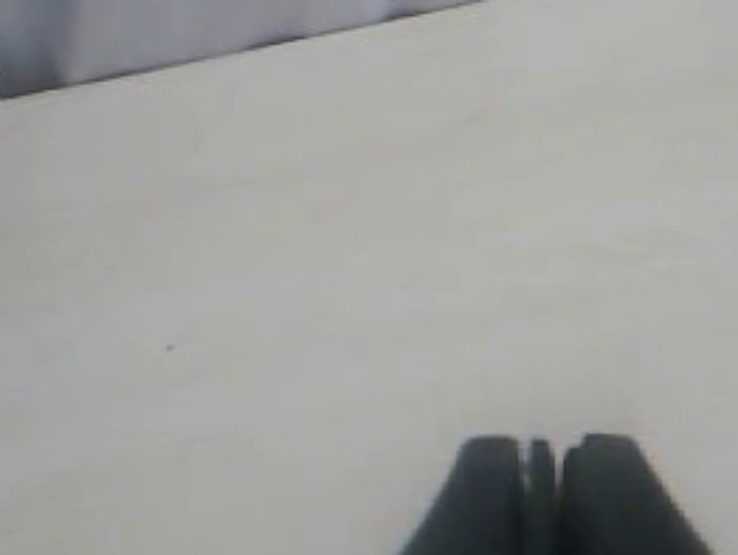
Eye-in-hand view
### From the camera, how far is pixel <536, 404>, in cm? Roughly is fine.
41 cm

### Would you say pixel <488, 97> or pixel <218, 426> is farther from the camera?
Pixel <488, 97>

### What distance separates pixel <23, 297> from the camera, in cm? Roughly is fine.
53 cm

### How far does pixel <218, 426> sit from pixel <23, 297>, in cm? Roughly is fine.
13 cm

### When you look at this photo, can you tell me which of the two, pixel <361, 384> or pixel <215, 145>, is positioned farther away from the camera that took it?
Pixel <215, 145>

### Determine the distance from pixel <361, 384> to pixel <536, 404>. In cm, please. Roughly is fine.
6 cm

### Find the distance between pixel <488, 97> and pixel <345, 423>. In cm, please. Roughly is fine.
20 cm

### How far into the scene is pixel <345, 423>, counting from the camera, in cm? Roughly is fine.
43 cm

